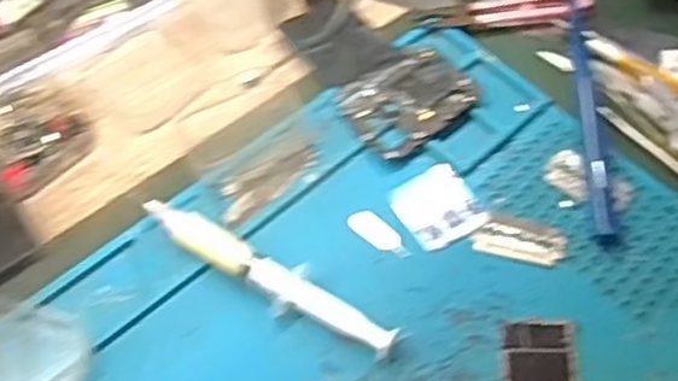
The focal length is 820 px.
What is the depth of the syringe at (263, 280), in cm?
37.0
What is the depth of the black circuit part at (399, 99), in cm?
44.0
